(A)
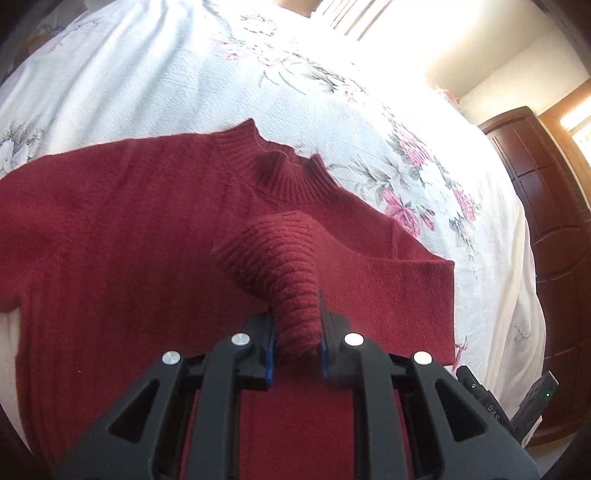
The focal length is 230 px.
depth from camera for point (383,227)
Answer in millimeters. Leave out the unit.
282
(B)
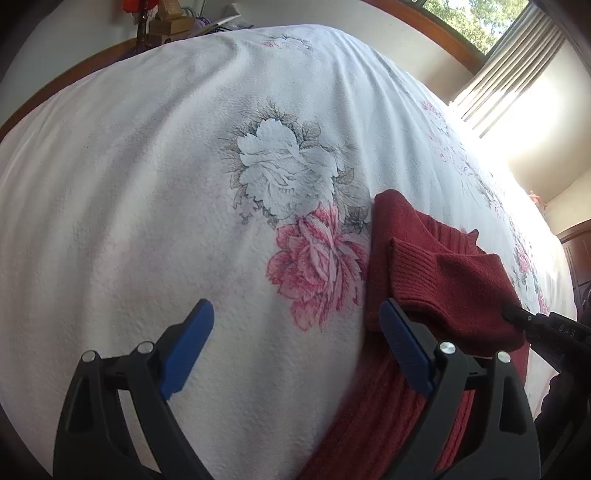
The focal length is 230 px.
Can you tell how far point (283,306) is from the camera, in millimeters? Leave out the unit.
165
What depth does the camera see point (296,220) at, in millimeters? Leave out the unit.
209
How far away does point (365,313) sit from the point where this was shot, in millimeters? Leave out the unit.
188
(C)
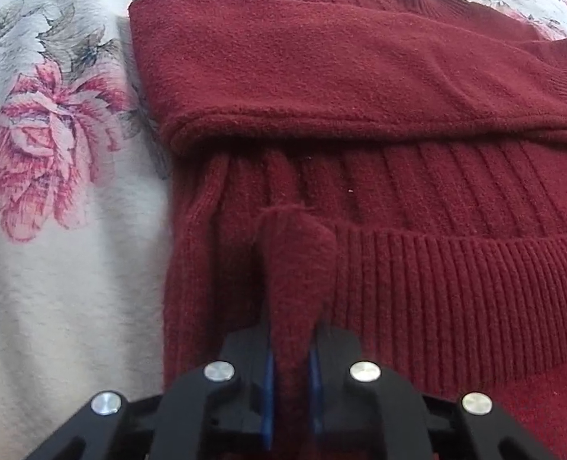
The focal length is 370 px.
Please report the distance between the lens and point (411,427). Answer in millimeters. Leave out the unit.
62
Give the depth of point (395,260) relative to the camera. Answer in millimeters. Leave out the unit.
147
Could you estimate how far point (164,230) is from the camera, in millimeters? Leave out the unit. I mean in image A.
169
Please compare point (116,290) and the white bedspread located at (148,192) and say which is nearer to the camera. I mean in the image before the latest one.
point (116,290)
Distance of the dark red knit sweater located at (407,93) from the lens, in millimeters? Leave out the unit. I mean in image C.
190
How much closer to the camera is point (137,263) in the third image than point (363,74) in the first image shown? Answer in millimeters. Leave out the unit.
392
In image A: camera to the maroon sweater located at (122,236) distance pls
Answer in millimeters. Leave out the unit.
148
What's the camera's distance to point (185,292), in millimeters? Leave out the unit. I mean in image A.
159
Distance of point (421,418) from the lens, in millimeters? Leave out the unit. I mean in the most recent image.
64
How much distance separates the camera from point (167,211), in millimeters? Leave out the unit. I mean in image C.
150
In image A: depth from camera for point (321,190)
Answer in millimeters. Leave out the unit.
270
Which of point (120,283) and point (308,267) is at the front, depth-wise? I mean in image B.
point (120,283)
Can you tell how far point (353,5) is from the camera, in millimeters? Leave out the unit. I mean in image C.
265
